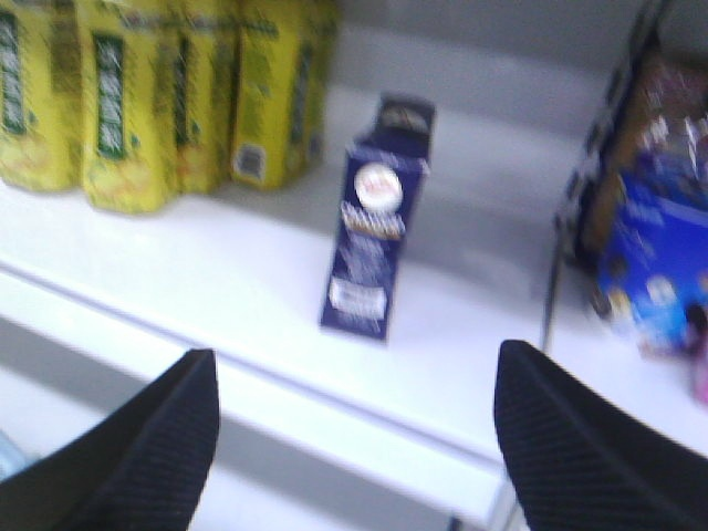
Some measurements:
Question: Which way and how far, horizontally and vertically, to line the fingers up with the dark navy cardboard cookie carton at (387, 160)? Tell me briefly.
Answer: 0.018 meters right and 0.013 meters up, then it's aligned.

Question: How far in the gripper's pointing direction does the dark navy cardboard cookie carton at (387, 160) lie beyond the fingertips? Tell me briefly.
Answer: 0.171 meters or so.

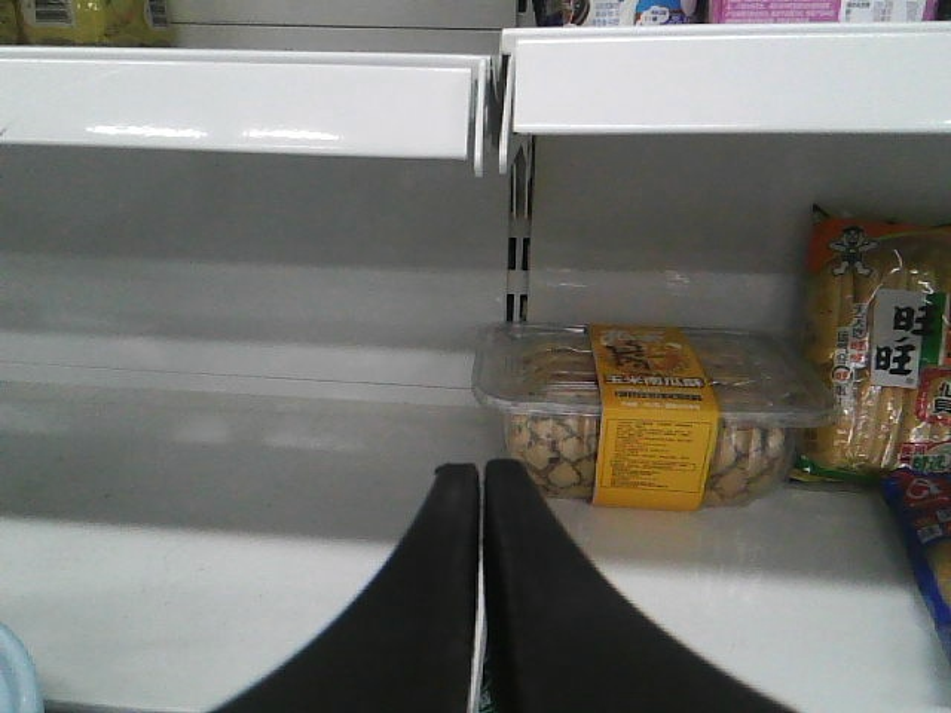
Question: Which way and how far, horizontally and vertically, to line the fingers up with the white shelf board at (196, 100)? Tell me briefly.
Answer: 0.089 meters left and 0.056 meters up, then it's aligned.

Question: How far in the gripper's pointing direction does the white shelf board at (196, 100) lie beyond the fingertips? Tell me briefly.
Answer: 0.147 meters or so.

